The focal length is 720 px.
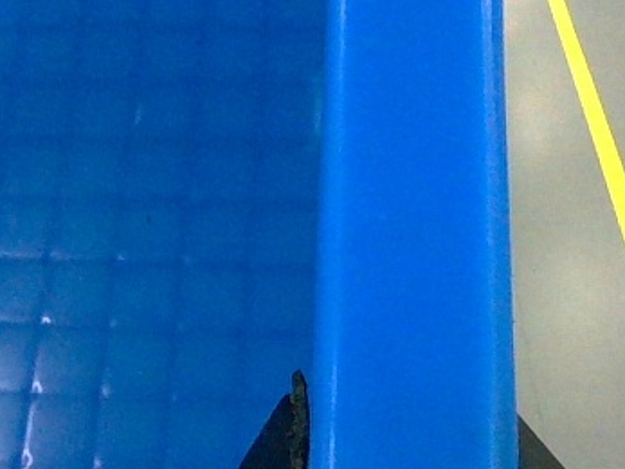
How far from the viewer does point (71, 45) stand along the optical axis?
24.7 centimetres

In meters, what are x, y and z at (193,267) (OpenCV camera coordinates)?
(-0.038, 0.011, 0.230)

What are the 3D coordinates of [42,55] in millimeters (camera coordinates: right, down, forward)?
(-92, -61, 246)

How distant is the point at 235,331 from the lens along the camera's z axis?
22.7cm

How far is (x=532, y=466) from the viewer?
77 mm

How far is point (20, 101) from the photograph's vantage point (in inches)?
9.59

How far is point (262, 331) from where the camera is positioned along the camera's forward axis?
231mm

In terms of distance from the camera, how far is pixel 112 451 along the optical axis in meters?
0.213

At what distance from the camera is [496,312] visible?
6.6 cm

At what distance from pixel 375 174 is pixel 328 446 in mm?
26

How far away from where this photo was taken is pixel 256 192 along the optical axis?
0.242 m

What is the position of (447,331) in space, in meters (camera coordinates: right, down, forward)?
(0.012, 0.009, 0.067)

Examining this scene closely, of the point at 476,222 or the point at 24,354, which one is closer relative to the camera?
the point at 476,222

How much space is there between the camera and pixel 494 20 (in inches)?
2.89

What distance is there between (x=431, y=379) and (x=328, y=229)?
1.7cm

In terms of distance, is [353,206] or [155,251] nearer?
[353,206]

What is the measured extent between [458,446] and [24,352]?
189 millimetres

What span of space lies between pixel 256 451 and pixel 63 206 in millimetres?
183

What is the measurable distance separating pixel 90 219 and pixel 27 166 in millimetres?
30

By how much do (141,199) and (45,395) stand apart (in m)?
0.068

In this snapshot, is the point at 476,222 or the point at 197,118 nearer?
the point at 476,222
